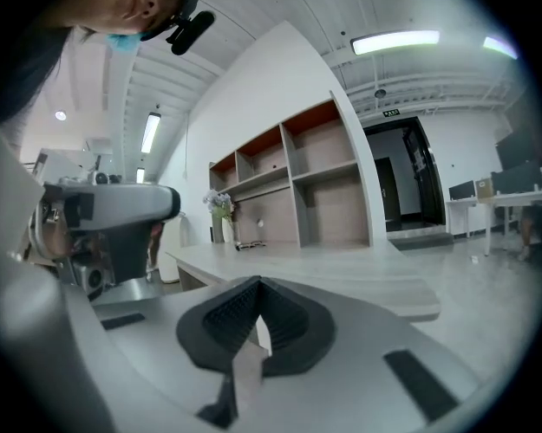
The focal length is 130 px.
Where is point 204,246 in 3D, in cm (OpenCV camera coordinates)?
(-41.2, 18.7, 75.0)

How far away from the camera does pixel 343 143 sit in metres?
0.482

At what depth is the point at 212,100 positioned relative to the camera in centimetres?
120.3

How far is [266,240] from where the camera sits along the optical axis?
0.763 meters

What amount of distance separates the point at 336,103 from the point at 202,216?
4.610ft

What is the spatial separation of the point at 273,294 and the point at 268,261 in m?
0.292

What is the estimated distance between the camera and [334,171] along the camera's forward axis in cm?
43.6

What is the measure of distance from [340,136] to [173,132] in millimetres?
3128

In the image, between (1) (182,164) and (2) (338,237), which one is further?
(1) (182,164)

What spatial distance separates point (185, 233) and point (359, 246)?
6.547ft

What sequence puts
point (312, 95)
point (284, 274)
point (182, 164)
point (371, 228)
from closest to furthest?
point (284, 274) < point (371, 228) < point (312, 95) < point (182, 164)

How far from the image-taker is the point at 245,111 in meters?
0.854

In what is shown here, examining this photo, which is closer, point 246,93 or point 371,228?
point 371,228

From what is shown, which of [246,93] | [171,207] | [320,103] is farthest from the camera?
[246,93]

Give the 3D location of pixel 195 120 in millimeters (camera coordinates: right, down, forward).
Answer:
(-1080, -1380, 1473)

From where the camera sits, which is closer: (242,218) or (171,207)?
(171,207)

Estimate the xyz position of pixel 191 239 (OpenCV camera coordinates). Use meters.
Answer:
(-1.030, 0.301, 1.531)

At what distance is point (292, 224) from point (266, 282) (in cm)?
56.9

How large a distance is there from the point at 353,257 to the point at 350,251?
0.184ft

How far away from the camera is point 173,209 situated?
82 millimetres

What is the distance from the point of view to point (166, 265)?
108.0 cm

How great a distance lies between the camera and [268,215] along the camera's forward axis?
0.747m

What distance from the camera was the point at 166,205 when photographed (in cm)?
7.8
